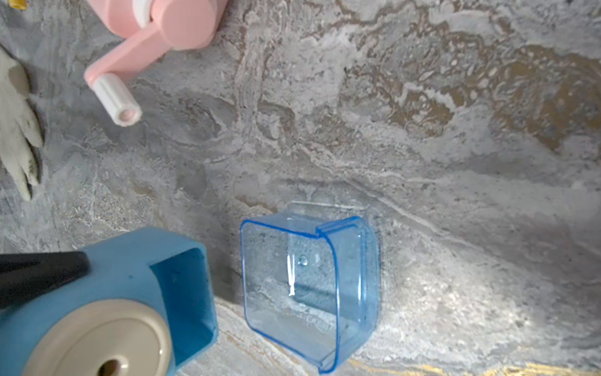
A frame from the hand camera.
How far does pixel [419, 116] lie from the point of view of this shot (cm)?
From the look of it, pixel [419, 116] is 13 cm from the camera.

Is pixel [430, 235] or is pixel [576, 280] the farther one from the camera?
From the camera's viewpoint, the farther of pixel [430, 235] and pixel [576, 280] is pixel [430, 235].

Which is closer to the camera if you compare pixel [516, 234] and pixel [362, 372]?
In the comparison between pixel [516, 234] and pixel [362, 372], the closer to the camera is pixel [516, 234].

how far is it pixel [474, 4] to pixel [430, 235]
(Unit: cm)
Taking depth into account, pixel [474, 4] and pixel [430, 235] are 8 cm apart.

